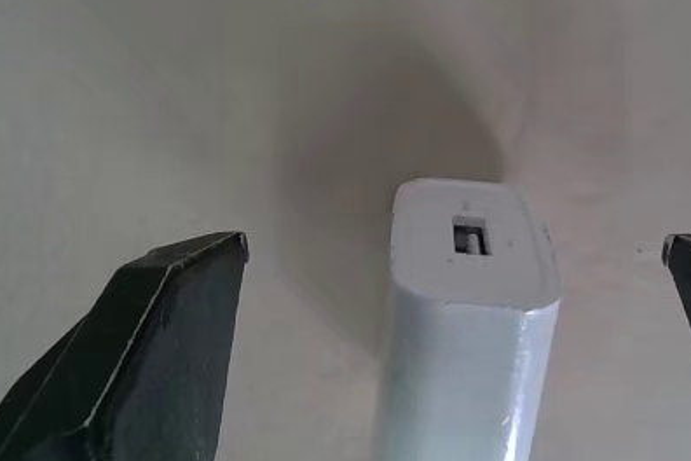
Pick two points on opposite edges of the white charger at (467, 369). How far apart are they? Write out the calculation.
True size: about 2.2 cm
Edges: (385, 363), (545, 376)
Size in pixels = sqrt((545 - 385)^2 + (376 - 363)^2) = 161 px
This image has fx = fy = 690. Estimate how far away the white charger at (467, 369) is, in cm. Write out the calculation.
Depth = focal length * true size / size in pixels = 690 * 2.2 / 161 = 9.4 cm
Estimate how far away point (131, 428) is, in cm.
6.3
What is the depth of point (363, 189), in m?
0.124
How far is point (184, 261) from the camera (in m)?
0.083
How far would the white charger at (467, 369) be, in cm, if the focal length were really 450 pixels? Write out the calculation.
Depth = focal length * true size / size in pixels = 450 * 2.2 / 161 = 6.1 cm
